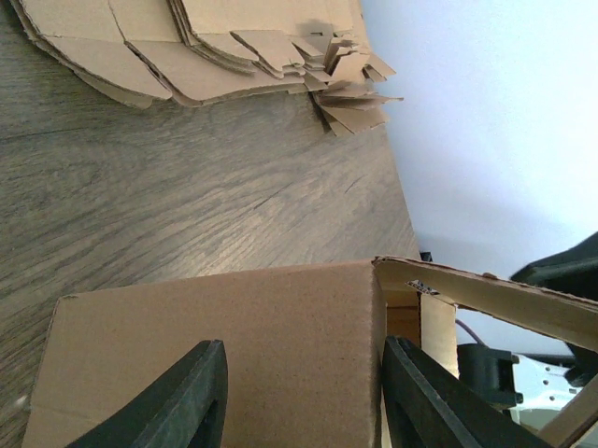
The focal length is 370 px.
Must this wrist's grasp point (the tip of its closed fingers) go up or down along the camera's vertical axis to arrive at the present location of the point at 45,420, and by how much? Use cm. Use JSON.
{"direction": "down", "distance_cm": 5.1}

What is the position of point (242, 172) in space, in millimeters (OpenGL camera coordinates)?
(-54, 49, -329)

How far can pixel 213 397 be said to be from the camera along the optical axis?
0.082 metres

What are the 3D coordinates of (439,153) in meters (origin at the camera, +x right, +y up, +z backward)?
(0.262, 0.141, -0.698)

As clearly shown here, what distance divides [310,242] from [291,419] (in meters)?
0.321

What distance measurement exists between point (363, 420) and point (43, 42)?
236mm

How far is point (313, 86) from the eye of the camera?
15.69 inches

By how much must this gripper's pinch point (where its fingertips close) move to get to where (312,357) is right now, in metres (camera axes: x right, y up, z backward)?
(0.002, 0.002, 0.003)

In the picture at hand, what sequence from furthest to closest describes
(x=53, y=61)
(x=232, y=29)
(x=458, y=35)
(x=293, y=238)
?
(x=458, y=35), (x=293, y=238), (x=232, y=29), (x=53, y=61)

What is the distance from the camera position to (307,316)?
0.098 meters

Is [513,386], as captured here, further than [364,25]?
No

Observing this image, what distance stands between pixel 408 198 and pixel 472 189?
0.403ft

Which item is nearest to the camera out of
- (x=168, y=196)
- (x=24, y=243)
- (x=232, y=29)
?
(x=24, y=243)

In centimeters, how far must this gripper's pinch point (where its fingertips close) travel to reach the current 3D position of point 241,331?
2.3

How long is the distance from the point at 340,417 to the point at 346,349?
1.5 centimetres

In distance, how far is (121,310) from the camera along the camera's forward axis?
146 mm

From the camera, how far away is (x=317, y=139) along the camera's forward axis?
1.490 ft

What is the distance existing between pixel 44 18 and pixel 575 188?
2.441 feet

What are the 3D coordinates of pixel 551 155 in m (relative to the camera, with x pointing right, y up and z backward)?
(0.425, 0.123, -0.618)

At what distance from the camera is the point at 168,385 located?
0.066 m

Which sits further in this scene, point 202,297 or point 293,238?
point 293,238

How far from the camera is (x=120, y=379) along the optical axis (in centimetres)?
13.3

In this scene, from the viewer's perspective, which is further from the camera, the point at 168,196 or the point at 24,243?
the point at 168,196

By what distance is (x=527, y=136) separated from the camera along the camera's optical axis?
62.3 cm

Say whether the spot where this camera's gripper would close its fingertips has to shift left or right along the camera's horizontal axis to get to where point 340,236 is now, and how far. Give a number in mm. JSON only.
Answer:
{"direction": "right", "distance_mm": 48}

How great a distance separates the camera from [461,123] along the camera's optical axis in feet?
2.167

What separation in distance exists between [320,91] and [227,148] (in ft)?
0.598
